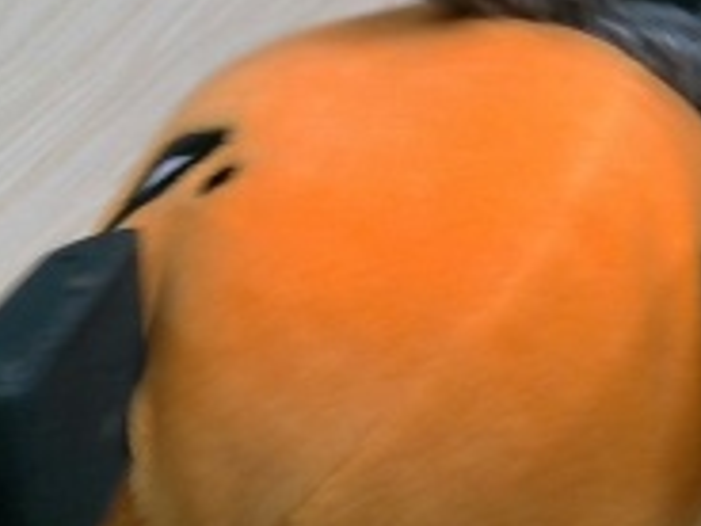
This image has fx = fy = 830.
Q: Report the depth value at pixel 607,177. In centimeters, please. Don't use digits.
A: nine centimetres
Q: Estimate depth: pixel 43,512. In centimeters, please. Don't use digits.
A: seven centimetres
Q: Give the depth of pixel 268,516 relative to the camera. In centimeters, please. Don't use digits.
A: eight centimetres
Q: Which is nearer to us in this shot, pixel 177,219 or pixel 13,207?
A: pixel 177,219
